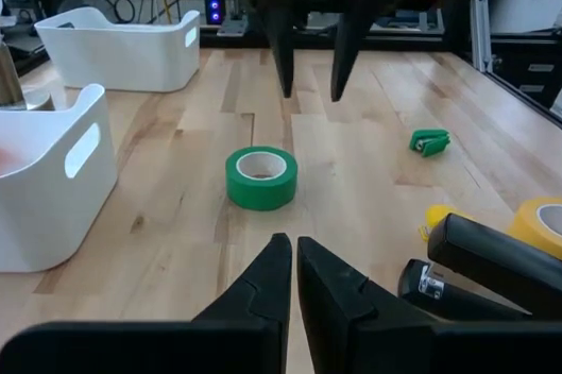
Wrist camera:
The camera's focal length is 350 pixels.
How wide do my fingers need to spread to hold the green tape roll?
About 5.7 cm, judging by the image.
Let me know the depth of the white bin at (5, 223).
It's 19.5 cm away.
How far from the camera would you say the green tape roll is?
The camera is 31.1 cm from the green tape roll.
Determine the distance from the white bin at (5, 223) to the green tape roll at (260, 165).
The distance is about 19.1 cm.
